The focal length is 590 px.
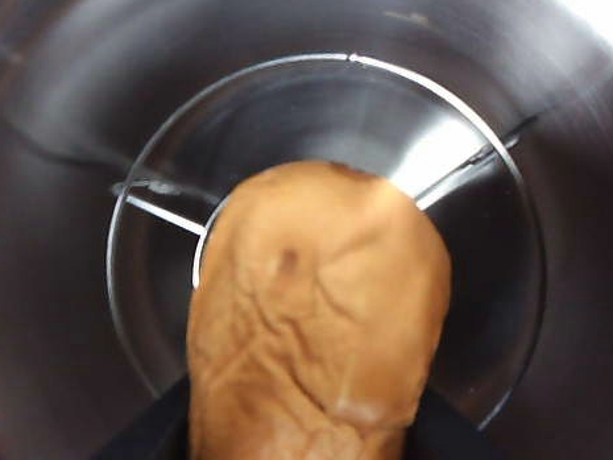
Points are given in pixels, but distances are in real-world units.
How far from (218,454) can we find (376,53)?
108mm

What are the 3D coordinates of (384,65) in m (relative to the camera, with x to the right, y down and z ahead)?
(0.020, -0.043, 0.158)

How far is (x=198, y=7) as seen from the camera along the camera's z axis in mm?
141

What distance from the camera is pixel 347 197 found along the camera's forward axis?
0.097m

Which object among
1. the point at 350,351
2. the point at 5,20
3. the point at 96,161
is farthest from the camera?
the point at 96,161

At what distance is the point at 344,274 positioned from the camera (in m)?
0.092

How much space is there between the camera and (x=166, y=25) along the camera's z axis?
14.3cm

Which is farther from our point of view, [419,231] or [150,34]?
[150,34]

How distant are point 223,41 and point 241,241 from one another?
74 mm

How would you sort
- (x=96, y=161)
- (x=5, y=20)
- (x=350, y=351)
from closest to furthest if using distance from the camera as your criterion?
(x=350, y=351), (x=5, y=20), (x=96, y=161)

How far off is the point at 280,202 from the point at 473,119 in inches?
3.12

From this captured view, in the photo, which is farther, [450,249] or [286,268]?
[450,249]

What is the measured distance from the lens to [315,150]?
16.5 cm

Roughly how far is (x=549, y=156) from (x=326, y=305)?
0.266 ft

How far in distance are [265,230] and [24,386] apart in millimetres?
81

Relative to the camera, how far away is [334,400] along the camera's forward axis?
0.090 metres

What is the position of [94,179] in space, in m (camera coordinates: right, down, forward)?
(-0.056, -0.013, 0.156)

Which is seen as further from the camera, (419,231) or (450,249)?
(450,249)

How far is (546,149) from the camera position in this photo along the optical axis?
0.471 feet

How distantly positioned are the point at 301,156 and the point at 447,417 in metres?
0.089

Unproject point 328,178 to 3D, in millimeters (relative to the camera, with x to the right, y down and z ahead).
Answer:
(4, -9, 99)

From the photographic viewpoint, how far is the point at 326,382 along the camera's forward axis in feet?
0.296

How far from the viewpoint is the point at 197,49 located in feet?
0.490
